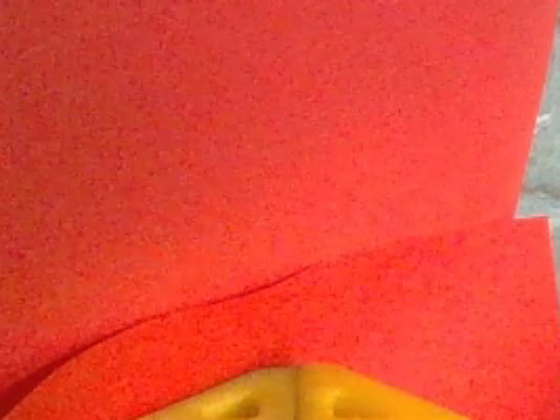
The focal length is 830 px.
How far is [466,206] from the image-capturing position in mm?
116

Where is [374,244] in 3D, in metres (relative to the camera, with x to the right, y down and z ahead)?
(0.012, 0.004, 0.102)

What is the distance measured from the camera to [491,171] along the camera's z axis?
0.119 meters

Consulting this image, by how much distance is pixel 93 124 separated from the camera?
0.065 m

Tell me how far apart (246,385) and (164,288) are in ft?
0.050

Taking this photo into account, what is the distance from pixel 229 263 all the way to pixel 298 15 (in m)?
0.025

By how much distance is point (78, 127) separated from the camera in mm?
64

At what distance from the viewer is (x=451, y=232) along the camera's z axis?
115mm

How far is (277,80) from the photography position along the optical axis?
79mm

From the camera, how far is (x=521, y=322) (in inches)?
4.89

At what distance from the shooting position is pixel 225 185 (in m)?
0.079

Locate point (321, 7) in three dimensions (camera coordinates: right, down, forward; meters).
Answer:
(0.004, -0.020, 0.080)

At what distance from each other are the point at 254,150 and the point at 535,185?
0.227 feet

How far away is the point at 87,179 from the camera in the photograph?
0.066 meters

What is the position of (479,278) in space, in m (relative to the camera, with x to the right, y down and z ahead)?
(0.028, 0.009, 0.118)

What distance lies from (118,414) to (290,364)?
2.3 centimetres
